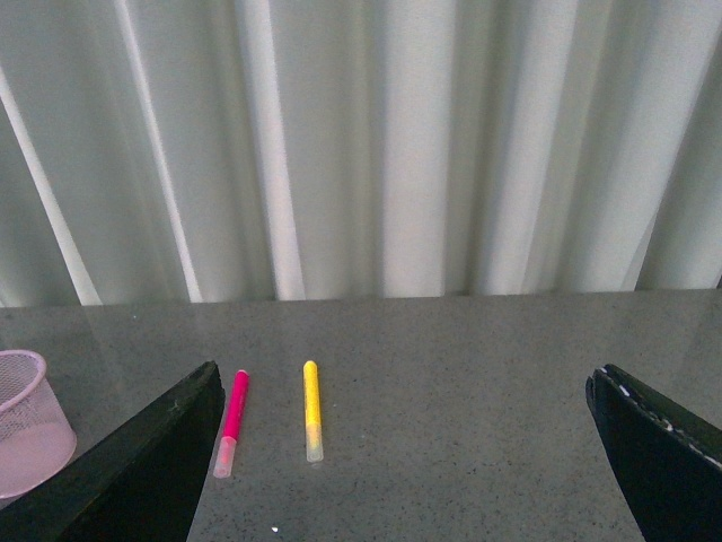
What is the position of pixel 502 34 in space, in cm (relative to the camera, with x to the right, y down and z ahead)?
(16.6, -28.5, 52.4)

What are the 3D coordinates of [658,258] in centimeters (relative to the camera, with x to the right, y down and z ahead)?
(45.6, -2.8, 68.5)

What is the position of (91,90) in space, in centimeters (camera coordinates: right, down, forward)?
(-32.8, -22.6, 54.2)

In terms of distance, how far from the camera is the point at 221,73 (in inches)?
21.28

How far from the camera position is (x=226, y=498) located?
0.384 meters

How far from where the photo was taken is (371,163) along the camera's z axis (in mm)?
603

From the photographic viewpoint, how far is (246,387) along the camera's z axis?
499mm

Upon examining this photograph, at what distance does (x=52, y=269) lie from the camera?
68.2cm

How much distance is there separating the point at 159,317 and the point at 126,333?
0.048 meters

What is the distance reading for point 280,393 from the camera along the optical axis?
19.58 inches

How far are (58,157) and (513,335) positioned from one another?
61.6 cm

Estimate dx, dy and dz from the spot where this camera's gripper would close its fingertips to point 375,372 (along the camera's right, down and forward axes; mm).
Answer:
(8, 89, 424)

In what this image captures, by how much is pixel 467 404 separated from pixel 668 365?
0.260m

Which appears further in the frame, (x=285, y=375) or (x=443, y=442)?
(x=285, y=375)

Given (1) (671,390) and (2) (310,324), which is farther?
(2) (310,324)

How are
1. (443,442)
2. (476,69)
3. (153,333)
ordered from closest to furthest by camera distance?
(443,442) < (476,69) < (153,333)

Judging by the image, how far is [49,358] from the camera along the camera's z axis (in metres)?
0.560

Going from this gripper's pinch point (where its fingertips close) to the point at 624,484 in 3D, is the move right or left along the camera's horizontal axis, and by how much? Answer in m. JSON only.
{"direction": "right", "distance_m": 0.044}

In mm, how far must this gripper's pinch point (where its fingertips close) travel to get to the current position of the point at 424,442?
365

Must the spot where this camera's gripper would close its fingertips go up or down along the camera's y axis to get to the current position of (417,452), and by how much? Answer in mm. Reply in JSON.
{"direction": "down", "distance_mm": 144}

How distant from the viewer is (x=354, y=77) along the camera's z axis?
54.4cm

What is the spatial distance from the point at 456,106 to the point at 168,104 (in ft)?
1.134

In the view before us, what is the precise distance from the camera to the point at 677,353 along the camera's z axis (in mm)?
546

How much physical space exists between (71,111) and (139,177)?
107mm

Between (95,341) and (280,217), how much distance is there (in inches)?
11.55

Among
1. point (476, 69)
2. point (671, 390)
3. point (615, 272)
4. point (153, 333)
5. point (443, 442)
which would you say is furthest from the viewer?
point (615, 272)

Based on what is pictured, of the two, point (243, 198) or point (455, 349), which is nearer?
point (455, 349)
